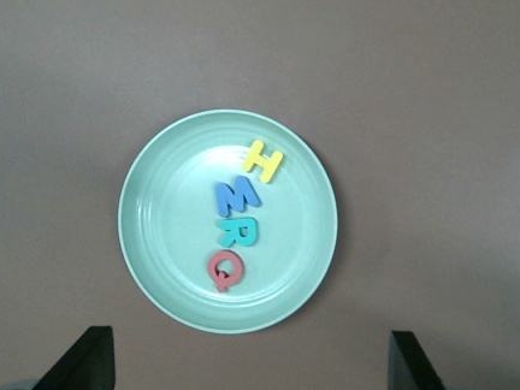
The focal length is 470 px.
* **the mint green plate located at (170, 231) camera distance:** 17.3 in
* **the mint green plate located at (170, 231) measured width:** 7.8 in
